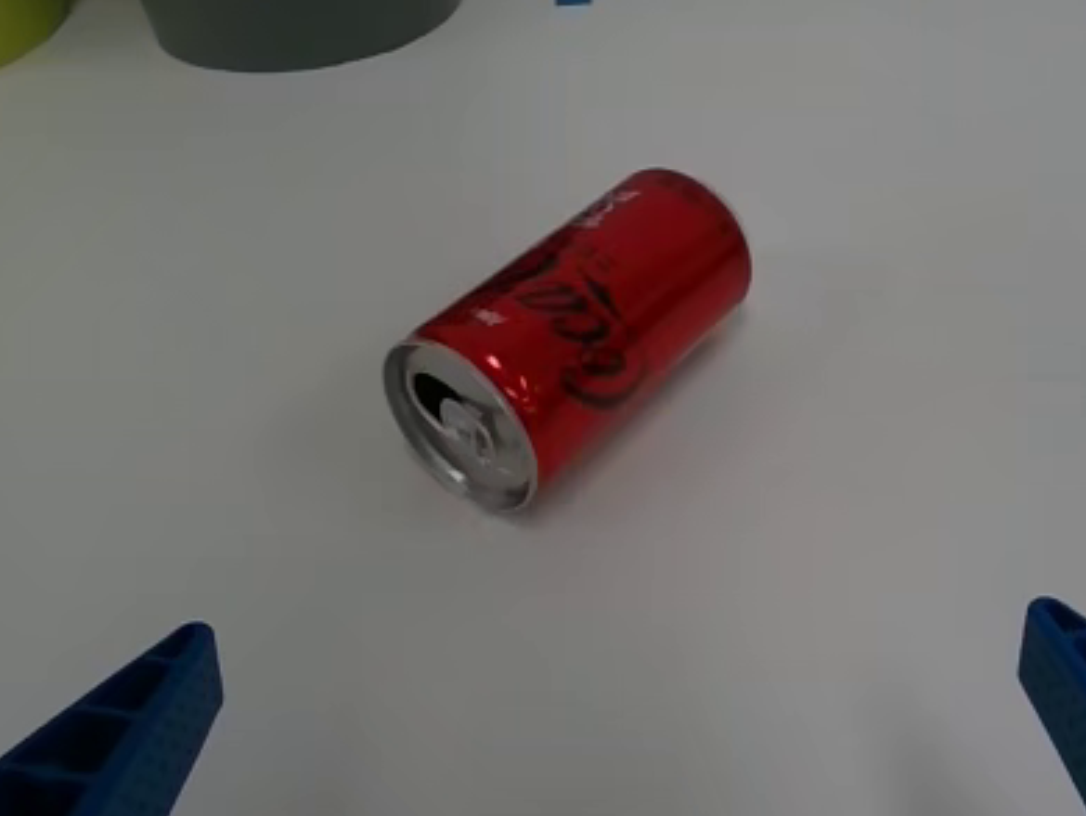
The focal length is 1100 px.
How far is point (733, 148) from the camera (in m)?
0.44
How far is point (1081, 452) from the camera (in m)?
0.30
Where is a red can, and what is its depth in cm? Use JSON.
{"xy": [502, 391], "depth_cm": 25.9}
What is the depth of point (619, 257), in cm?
29.4
